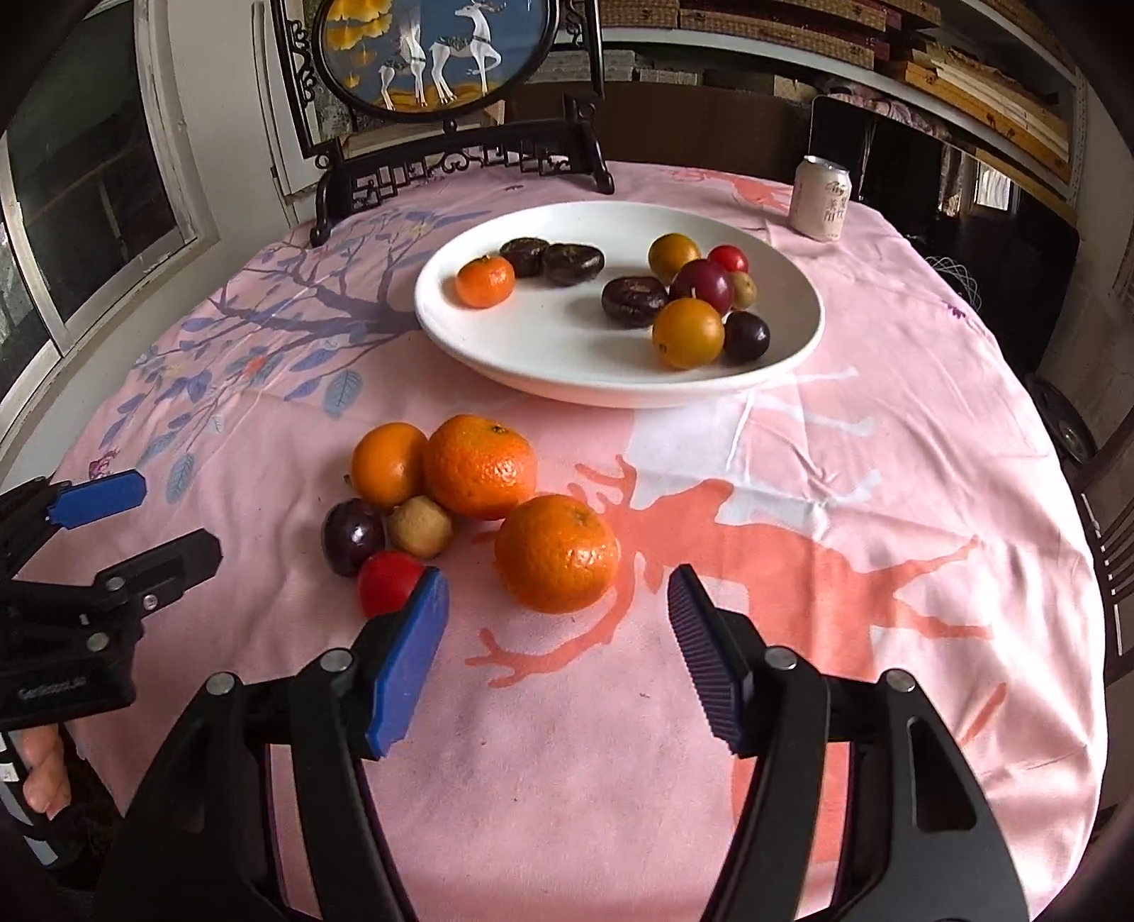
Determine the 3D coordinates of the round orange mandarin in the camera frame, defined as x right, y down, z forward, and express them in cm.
[-0.1, 2.8, 13.1]
